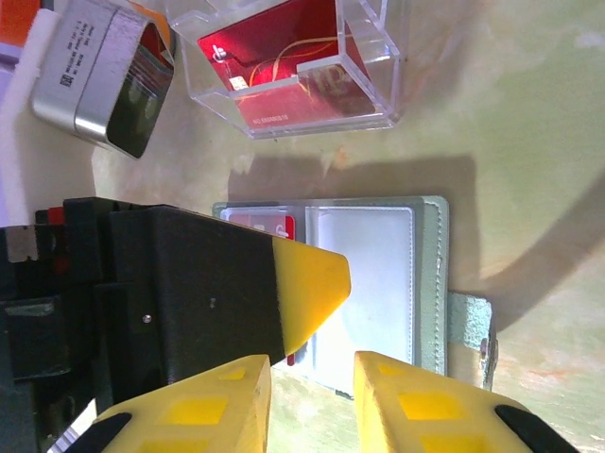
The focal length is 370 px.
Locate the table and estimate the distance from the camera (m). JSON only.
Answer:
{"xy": [528, 142], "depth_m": 0.136}

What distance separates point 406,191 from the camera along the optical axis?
0.557 feet

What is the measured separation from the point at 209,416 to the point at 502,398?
5.5 centimetres

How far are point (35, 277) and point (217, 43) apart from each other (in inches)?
5.47

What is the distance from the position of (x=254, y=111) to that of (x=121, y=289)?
13.0 centimetres

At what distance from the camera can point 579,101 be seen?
12.6 centimetres

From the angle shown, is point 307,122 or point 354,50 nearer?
point 354,50

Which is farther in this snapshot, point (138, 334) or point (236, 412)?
point (138, 334)

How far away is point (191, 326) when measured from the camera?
10.2 centimetres

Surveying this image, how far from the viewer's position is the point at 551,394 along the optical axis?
0.446 feet

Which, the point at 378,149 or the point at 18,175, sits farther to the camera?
the point at 378,149

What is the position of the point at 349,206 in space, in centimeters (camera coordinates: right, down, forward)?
(2.2, -1.0, 18.3)

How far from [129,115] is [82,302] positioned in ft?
0.22

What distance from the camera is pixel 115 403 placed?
105 mm

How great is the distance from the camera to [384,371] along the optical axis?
0.258 ft

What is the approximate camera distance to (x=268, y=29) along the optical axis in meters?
0.16

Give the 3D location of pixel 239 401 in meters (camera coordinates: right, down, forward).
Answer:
(-0.012, 0.032, 0.068)

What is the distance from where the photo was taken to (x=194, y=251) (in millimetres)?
102
